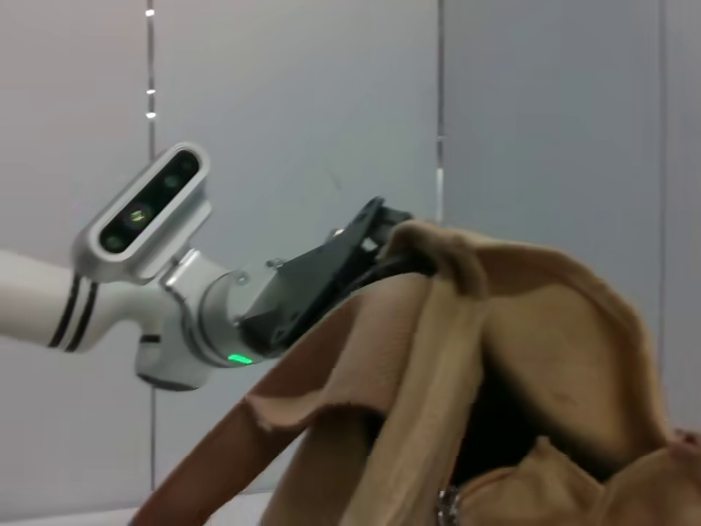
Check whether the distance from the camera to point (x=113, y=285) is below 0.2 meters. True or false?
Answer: False
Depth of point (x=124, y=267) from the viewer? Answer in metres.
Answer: 0.353 meters
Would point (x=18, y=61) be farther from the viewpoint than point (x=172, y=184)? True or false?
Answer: True
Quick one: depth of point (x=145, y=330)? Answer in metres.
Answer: 0.495 meters
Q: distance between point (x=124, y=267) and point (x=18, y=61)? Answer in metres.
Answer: 0.555 meters
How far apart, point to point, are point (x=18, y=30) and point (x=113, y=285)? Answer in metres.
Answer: 0.466 meters
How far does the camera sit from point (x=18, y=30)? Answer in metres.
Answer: 0.775 meters
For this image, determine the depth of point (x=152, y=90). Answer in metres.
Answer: 0.832 meters
